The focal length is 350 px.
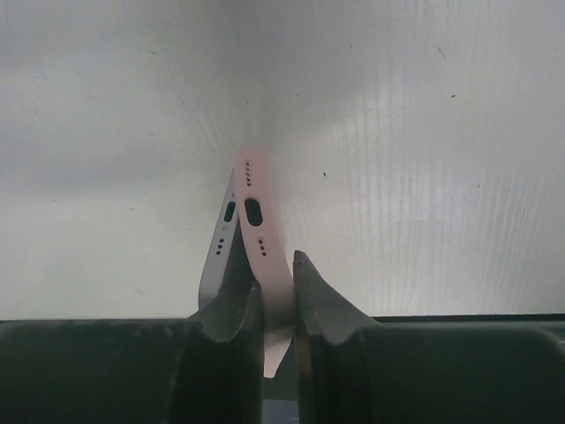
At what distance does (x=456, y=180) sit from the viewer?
18.7 centimetres

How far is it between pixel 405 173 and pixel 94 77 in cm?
17.0

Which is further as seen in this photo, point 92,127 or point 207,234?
point 207,234

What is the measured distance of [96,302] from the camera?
1.067 feet

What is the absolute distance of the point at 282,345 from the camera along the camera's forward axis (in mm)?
117

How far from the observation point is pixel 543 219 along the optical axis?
19.7cm

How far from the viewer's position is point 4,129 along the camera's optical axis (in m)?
0.202

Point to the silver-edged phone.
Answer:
[221,252]

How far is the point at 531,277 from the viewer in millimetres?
230

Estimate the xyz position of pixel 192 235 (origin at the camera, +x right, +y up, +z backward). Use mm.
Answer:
(-65, -13, -244)

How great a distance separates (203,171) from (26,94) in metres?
0.102

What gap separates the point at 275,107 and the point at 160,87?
0.059 m

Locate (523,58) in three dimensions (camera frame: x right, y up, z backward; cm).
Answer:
(10.1, 6.6, -14.4)

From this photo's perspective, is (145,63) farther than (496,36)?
Yes

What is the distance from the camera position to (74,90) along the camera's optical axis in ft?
0.590

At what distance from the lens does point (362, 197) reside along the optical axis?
0.203 metres

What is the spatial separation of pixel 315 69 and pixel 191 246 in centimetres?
15.4

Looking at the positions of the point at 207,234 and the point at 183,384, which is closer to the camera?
the point at 183,384
